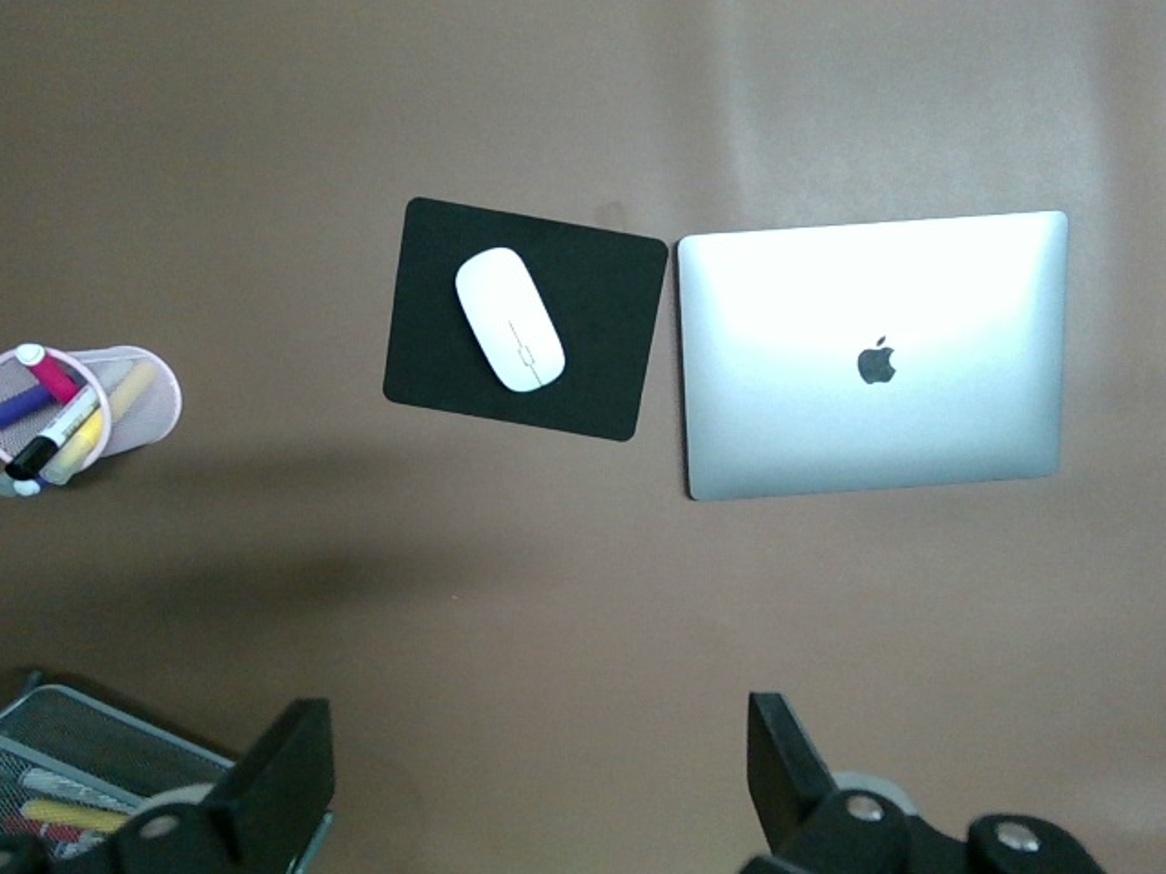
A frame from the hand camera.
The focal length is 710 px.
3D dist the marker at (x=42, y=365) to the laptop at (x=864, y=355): 59.4cm
